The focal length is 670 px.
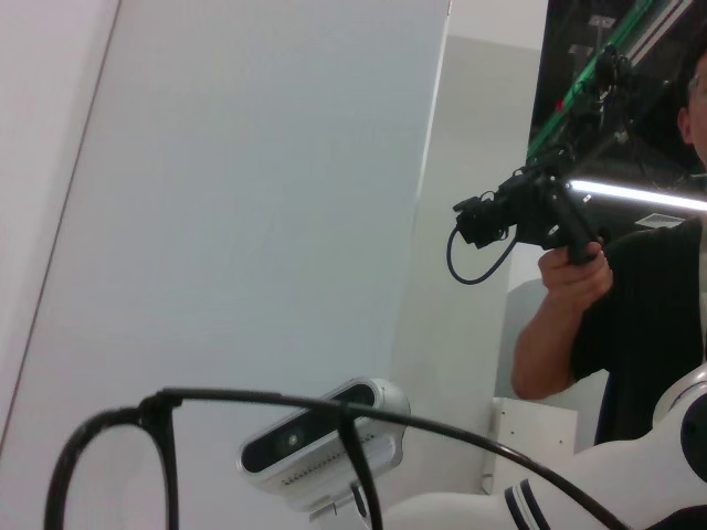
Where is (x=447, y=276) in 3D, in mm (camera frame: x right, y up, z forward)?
(256, -22, 1689)

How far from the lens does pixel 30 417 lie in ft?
2.293

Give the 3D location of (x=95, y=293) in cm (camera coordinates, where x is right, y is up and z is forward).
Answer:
(-26.7, -2.7, 72.3)

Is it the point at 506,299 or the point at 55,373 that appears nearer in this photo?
the point at 55,373

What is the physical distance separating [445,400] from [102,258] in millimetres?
1065

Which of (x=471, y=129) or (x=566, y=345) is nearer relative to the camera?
(x=566, y=345)

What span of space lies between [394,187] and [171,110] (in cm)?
26.4

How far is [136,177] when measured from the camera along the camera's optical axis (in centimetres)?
74.5

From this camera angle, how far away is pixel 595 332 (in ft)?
2.921

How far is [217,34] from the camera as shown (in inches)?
30.42

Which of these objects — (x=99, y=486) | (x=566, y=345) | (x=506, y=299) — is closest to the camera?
(x=99, y=486)

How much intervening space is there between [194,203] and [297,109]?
15.6 centimetres

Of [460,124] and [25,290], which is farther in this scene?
[460,124]

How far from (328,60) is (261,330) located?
0.317 metres

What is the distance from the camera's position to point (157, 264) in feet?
2.388

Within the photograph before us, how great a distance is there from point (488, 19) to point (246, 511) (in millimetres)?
1610

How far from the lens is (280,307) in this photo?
28.26 inches

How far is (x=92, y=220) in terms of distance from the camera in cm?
73.7

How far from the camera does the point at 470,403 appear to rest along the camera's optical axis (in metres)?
1.609

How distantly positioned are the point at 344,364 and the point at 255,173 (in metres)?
0.232

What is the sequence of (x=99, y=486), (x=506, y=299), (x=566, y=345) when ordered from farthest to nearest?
(x=506, y=299)
(x=566, y=345)
(x=99, y=486)

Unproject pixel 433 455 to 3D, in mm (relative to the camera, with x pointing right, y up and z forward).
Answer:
(204, -440, 1581)

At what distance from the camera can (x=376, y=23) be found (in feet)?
2.552
